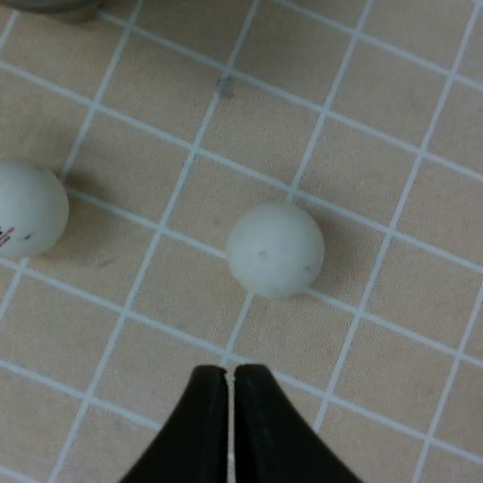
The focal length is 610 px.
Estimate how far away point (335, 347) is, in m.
0.27
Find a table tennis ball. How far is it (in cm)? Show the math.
Location: (15, 196)
Edge pixels: (14, 158), (14, 257)
Size in pixels = 257 - 158 = 99 px
True size ~ 3.8 cm
Distance from the camera = focal length * true size / size in pixels = 610 * 3.8 / 99 = 23.4 cm
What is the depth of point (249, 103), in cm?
27.5
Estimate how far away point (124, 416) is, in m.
0.26
